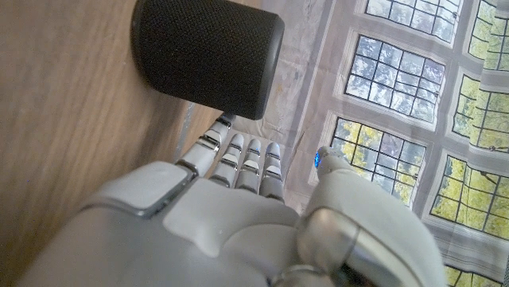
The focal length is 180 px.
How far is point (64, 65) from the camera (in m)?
0.088
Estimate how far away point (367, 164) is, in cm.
48.1
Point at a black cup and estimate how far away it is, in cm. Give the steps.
Location: (208, 52)
Endpoints: (130, 31), (274, 69)
Apparent size = √((274 - 130)² + (69 - 31)²) = 149 px
Actual size ≈ 10.2 cm
Depth = focal length · actual size / apparent size = 180 · 10.2 / 149 = 12.3 cm
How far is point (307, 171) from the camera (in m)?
0.479
